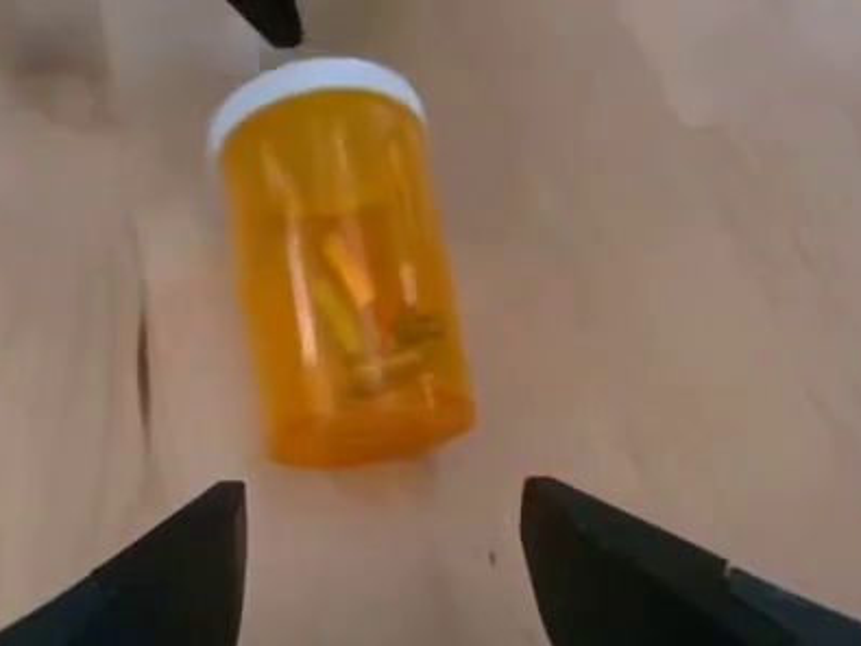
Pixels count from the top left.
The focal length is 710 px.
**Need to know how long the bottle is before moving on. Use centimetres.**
Approximately 7.5 cm.

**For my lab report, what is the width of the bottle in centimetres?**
Approximately 3.9 cm.

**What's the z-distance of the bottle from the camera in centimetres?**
Approximately 12.1 cm.

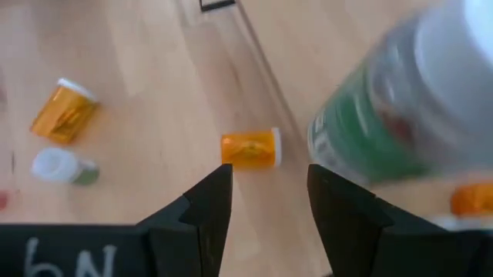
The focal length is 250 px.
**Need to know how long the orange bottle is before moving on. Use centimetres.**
Approximately 6.9 cm.

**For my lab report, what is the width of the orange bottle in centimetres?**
Approximately 4.5 cm.

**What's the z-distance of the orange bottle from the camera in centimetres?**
Approximately 28.2 cm.

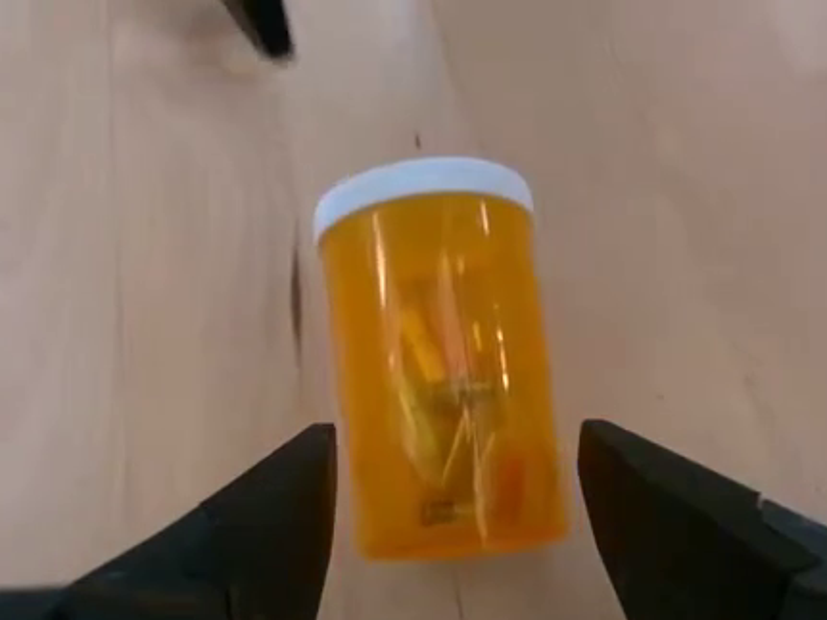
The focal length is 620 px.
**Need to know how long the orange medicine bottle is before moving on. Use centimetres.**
Approximately 6.2 cm.

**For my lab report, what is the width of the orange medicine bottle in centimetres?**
Approximately 3.4 cm.

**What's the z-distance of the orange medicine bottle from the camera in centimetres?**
Approximately 9.4 cm.

